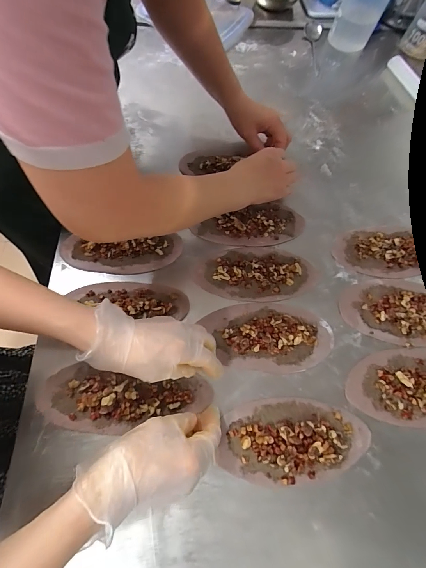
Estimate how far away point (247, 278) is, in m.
0.429
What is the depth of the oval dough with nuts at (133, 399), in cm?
36.4
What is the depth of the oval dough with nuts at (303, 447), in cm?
34.8
